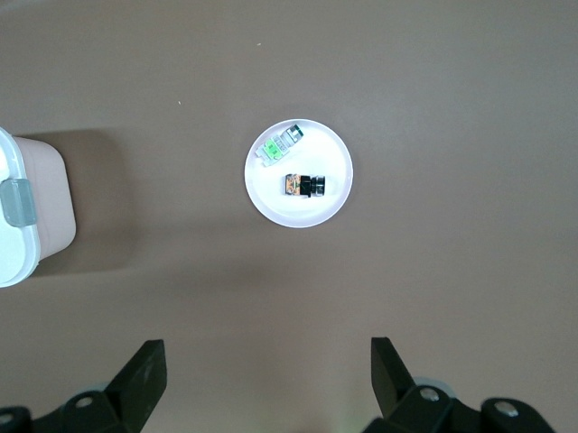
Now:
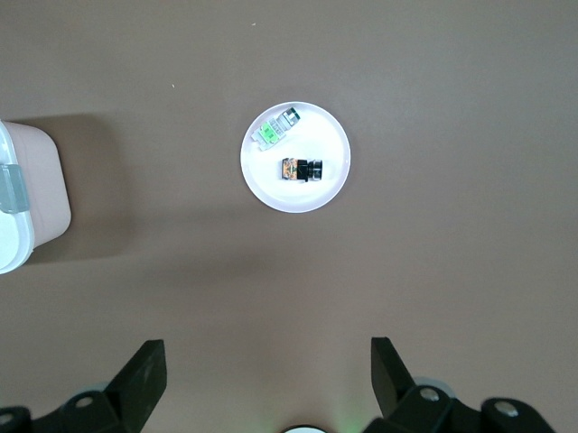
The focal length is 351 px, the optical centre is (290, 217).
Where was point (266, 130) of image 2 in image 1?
[270, 146]
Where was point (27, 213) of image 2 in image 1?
[34, 226]
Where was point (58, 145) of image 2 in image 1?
[65, 159]
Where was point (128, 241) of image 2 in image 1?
[132, 254]
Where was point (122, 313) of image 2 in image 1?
[124, 326]
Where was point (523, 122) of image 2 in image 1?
[522, 140]
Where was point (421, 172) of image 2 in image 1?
[422, 189]
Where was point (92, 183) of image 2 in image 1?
[98, 197]
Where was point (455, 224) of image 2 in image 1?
[456, 239]
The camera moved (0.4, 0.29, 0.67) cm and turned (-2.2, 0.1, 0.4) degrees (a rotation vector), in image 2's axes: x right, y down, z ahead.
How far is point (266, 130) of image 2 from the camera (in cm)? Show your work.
In image 1: (270, 146)
Lens distortion: small
Without the rotation = (270, 146) rotated by (2.2, -0.1, -0.4) degrees = (269, 132)
Disparity in x = 269 - 266 = 3 px, too small to triangulate
Estimated depth: about 56.7 cm
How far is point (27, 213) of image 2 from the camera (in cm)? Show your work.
In image 1: (34, 226)
Lens distortion: small
Without the rotation = (34, 226) rotated by (2.2, -0.1, -0.4) degrees = (33, 214)
Disparity in x = 33 - 27 = 6 px, too small to triangulate
Estimated depth: about 48.4 cm
